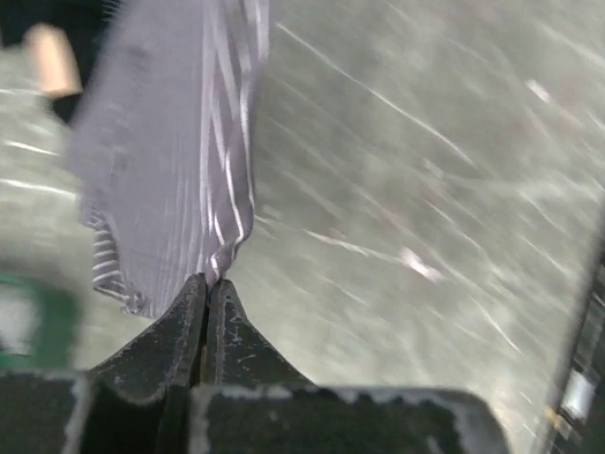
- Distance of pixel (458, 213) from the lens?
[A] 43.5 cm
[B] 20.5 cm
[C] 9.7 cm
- A
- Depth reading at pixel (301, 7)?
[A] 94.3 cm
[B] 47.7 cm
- B
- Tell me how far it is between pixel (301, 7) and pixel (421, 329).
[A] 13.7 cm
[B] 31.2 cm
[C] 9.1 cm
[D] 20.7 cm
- B
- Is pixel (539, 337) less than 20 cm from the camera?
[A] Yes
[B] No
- B
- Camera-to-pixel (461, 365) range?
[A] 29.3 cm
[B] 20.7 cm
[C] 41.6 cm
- C
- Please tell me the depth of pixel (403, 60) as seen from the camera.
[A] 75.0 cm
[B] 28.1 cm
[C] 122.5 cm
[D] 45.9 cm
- D
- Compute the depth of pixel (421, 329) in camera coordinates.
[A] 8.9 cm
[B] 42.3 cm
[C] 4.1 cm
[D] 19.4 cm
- B
